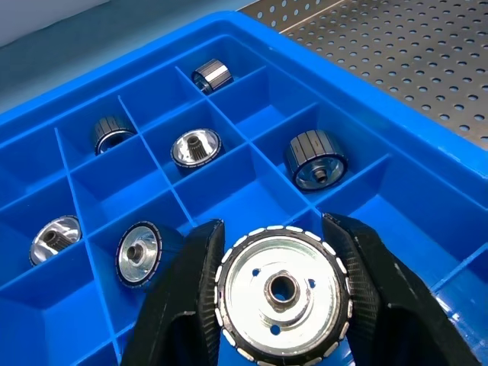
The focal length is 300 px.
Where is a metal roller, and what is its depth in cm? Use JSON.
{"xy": [283, 290], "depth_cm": 8.4}
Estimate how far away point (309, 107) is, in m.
0.18
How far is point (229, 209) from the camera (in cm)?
19.0
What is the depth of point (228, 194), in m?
0.19
